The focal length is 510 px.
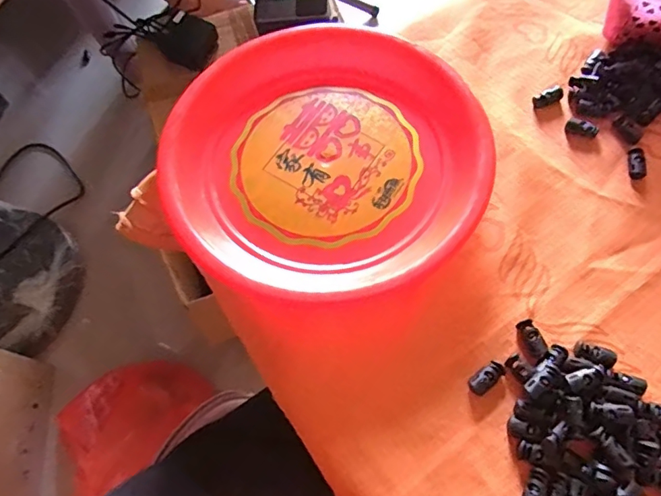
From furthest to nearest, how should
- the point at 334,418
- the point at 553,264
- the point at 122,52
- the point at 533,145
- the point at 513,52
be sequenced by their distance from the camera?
the point at 122,52, the point at 513,52, the point at 533,145, the point at 553,264, the point at 334,418

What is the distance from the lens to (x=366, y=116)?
440 millimetres

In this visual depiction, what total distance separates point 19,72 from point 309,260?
1137 millimetres

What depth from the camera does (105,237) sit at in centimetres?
113.9

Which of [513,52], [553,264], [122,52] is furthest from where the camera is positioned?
[122,52]

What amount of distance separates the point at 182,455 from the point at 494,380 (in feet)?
0.843

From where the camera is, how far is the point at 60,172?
3.643 ft

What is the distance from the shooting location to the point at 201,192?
1.320ft

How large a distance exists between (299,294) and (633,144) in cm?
32.0

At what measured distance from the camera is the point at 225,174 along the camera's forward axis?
1.385 feet

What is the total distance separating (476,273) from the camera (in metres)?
0.391

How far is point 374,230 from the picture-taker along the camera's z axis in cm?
39.7

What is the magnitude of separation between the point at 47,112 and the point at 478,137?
1046mm

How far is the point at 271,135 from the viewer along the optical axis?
1.429 feet

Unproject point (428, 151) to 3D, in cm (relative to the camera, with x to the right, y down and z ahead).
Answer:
(8.3, -8.0, 42.1)

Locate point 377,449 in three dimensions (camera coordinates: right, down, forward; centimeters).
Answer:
(3.3, 13.8, 34.7)

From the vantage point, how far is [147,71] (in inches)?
39.94

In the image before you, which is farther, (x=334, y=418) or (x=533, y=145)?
(x=533, y=145)

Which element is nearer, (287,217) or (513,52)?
(287,217)

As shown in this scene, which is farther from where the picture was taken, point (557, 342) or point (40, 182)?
point (40, 182)

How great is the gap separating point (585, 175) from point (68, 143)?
3.546 feet

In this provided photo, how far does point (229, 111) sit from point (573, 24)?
0.349 meters

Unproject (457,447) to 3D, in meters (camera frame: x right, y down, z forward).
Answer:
(0.087, 0.137, 0.343)
